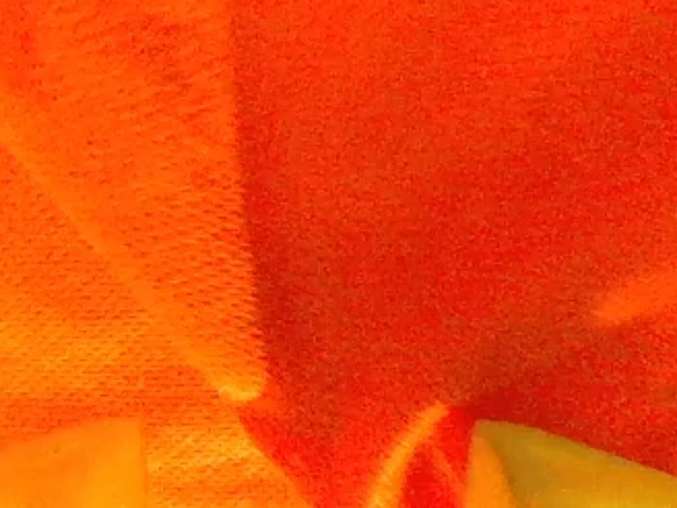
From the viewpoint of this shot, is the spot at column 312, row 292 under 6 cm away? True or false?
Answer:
false
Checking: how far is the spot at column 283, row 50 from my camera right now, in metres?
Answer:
approximately 0.095 m
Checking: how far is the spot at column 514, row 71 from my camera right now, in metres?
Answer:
approximately 0.098 m
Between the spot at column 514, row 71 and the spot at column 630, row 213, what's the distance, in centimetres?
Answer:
approximately 2.3 cm
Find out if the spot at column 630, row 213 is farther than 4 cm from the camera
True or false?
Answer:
true
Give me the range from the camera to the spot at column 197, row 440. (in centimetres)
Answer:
approximately 11.7 cm
